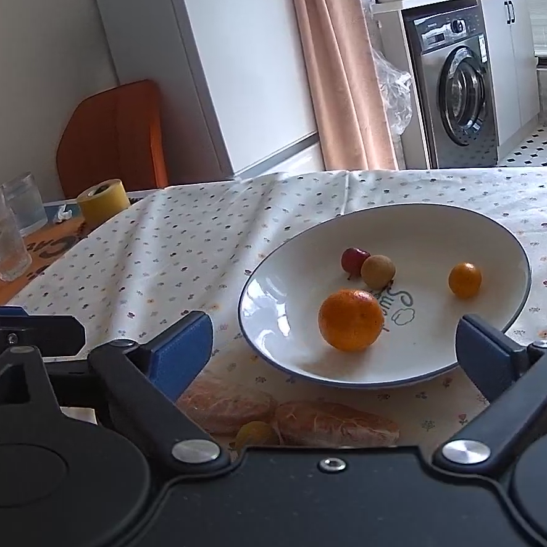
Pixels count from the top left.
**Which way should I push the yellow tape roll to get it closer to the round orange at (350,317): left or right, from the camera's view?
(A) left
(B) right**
B

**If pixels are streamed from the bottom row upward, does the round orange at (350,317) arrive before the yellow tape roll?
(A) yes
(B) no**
A

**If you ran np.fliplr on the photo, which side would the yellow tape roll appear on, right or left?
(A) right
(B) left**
A

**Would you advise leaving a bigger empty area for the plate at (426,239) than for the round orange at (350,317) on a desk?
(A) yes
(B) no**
A

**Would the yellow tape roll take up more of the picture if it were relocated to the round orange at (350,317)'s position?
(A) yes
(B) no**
A

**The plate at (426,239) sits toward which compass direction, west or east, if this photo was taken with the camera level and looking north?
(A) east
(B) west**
A

